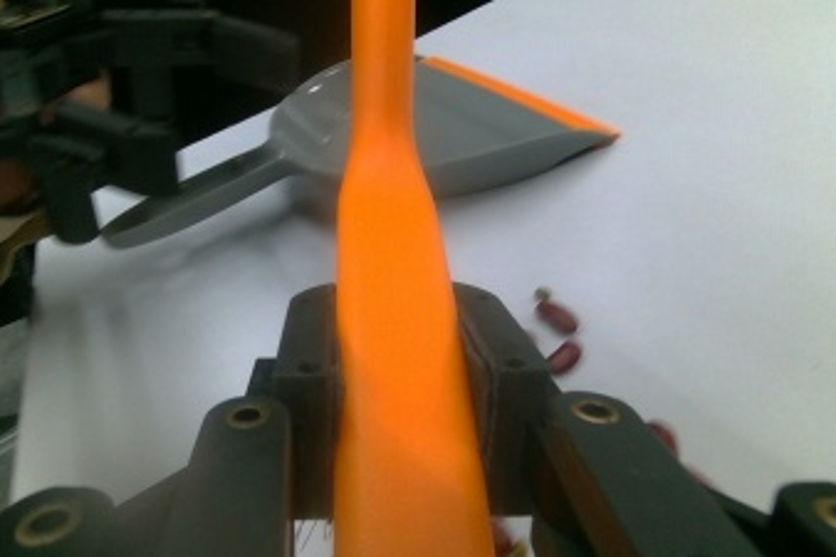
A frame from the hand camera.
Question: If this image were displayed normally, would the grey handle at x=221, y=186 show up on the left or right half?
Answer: Left.

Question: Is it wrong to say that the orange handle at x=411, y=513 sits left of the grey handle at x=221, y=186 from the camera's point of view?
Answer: Yes.

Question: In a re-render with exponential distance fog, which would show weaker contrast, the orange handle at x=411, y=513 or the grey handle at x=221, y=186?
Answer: The grey handle.

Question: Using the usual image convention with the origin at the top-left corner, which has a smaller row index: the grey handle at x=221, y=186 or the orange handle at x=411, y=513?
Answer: The grey handle.

